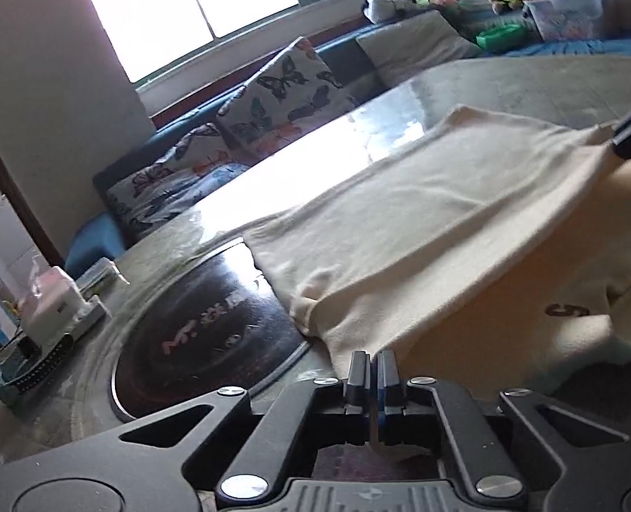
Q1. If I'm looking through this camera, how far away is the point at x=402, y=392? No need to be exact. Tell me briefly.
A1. In camera coordinates, the point at x=402, y=392 has a depth of 109 mm.

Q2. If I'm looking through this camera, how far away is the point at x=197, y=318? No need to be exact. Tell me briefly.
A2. In camera coordinates, the point at x=197, y=318 has a depth of 363 mm.

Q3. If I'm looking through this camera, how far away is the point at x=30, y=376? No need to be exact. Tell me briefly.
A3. In camera coordinates, the point at x=30, y=376 has a depth of 389 mm.

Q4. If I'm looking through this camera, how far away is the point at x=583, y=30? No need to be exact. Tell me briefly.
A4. In camera coordinates, the point at x=583, y=30 has a depth of 1568 mm.

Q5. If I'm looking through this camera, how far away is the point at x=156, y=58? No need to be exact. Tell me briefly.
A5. In camera coordinates, the point at x=156, y=58 has a depth of 2571 mm.

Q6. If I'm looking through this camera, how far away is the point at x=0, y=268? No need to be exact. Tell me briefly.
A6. In camera coordinates, the point at x=0, y=268 has a depth of 3481 mm.

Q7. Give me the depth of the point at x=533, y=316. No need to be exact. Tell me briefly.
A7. The distance from the camera to the point at x=533, y=316 is 173 mm.

